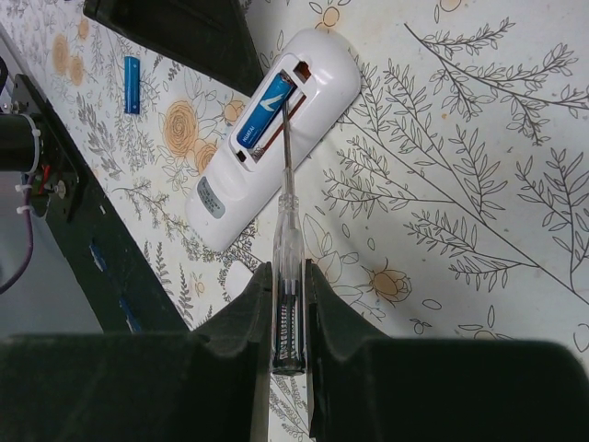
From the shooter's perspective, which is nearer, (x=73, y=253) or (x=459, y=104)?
(x=459, y=104)

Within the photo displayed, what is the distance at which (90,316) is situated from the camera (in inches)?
15.21

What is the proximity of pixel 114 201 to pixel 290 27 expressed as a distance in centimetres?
22.6

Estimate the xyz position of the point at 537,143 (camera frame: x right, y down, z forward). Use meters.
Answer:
(0.092, -0.031, 0.135)

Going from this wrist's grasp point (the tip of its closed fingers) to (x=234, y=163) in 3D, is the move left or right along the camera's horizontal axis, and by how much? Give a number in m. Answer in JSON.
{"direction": "left", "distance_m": 0.033}

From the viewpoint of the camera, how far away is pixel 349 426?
0.051 meters

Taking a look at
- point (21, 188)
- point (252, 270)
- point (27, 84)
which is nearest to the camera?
point (252, 270)

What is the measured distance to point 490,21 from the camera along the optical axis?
14.0 centimetres

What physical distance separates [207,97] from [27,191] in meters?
0.358

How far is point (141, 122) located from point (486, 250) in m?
0.265

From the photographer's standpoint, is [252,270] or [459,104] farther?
[252,270]

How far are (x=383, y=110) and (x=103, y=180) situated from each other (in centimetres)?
27.8

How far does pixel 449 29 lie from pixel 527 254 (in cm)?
9.7

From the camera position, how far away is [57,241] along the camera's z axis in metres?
0.421

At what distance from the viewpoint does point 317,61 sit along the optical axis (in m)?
0.168

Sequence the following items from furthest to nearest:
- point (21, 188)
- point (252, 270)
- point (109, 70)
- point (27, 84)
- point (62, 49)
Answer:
1. point (21, 188)
2. point (27, 84)
3. point (62, 49)
4. point (109, 70)
5. point (252, 270)

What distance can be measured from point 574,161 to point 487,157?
0.094 ft

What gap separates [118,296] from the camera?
34.3 cm

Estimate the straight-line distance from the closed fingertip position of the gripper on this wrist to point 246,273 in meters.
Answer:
0.088

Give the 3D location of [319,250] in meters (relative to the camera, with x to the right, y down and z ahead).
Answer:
(0.014, 0.014, 0.199)

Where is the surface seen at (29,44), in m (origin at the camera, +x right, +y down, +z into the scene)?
(-0.304, -0.207, 0.410)

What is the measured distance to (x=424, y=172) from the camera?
0.161 meters

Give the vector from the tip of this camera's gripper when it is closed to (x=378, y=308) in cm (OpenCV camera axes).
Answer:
(4.4, 2.3, 3.2)

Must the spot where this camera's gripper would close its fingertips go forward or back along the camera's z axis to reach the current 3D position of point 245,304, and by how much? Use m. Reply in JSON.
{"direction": "back", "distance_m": 0.051}

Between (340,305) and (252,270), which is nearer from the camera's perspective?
(340,305)

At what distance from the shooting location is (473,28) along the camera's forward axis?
0.473 feet

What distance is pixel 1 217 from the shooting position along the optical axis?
1.794 ft
